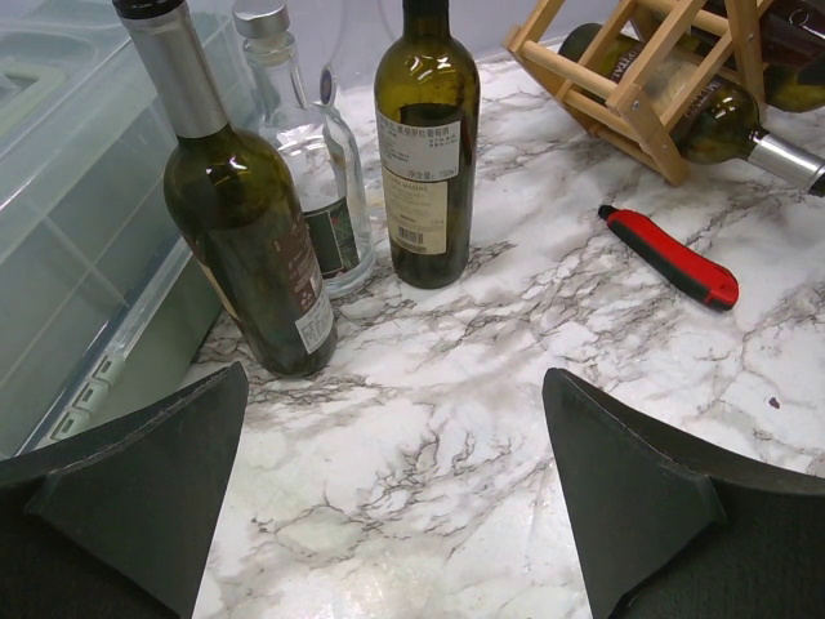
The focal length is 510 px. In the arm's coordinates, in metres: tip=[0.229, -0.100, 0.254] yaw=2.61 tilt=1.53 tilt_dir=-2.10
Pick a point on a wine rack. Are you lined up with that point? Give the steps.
Wine rack: at (628, 116)
Spot straight below the gripper: (420, 560)
Error right in the image: about 0.164 m
Error up in the image: about 0.272 m
Image right, in the arm's axes = (cos(yaw), sin(yaw)) = (cos(2.61), sin(2.61)) = (-0.862, 0.507)
Image up, in the arm's axes = (-sin(yaw), cos(yaw)) = (-0.507, -0.862)
Move = error right * image right + error up * image up = 0.164 * (-0.862, 0.507) + 0.272 * (-0.507, -0.862) = (-0.279, -0.151) m
Goal = tip + move = (0.229, -0.100) + (-0.279, -0.151) = (-0.050, -0.251) m
Distance to move = sqrt((-0.279)^2 + (-0.151)^2) = 0.317 m
Lined up (within 0.02 m)? 0.317 >= 0.02, so no
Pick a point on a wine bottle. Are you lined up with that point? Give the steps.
Wine bottle: at (233, 206)
Spot straight below the gripper: (420, 560)
Error right in the image: about -0.096 m
Error up in the image: about 0.141 m
Image right, in the arm's axes = (cos(yaw), sin(yaw)) = (cos(2.61), sin(2.61)) = (-0.862, 0.507)
Image up, in the arm's axes = (-sin(yaw), cos(yaw)) = (-0.507, -0.862)
Move = error right * image right + error up * image up = -0.096 * (-0.862, 0.507) + 0.141 * (-0.507, -0.862) = (0.011, -0.170) m
Goal = tip + move = (0.229, -0.100) + (0.011, -0.170) = (0.240, -0.270) m
Distance to move = sqrt(0.011^2 + (-0.170)^2) = 0.170 m
Lined up (within 0.02 m)? 0.170 >= 0.02, so no
